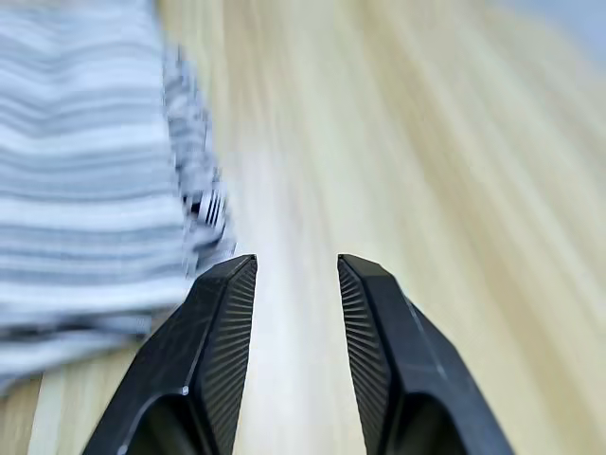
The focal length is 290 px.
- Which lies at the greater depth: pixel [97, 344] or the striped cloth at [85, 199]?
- The striped cloth at [85, 199].
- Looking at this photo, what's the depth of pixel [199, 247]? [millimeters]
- About 161 millimeters.
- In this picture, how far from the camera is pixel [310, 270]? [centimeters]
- About 18.2 centimeters.
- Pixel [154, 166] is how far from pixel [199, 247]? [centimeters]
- About 6.1 centimeters.
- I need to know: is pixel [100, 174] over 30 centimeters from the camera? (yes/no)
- No.
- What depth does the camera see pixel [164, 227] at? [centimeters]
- About 15.9 centimeters.
